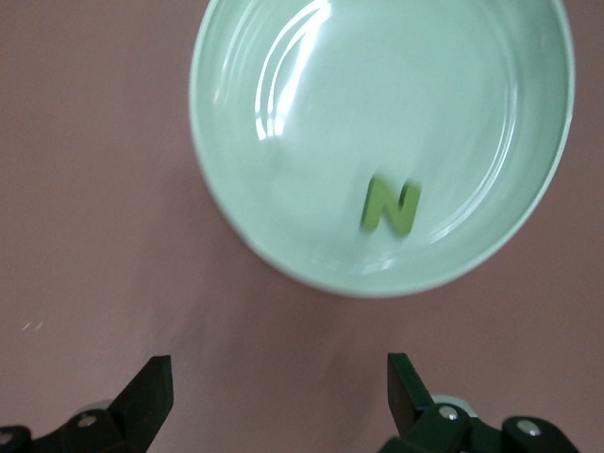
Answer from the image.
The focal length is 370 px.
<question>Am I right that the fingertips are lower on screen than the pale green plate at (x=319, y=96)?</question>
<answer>Yes.</answer>
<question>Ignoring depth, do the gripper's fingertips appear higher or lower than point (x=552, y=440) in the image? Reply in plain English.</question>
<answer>In the image, the gripper's fingertips appear higher than point (x=552, y=440).</answer>
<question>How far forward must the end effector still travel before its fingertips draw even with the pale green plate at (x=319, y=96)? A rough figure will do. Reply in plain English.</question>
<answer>Estimated 5 cm.</answer>
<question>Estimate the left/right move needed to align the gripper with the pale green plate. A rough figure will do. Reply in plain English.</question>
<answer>Around 2 cm right.</answer>
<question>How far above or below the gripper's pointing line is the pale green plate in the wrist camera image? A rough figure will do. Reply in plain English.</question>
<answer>Offset is 13 cm up.</answer>
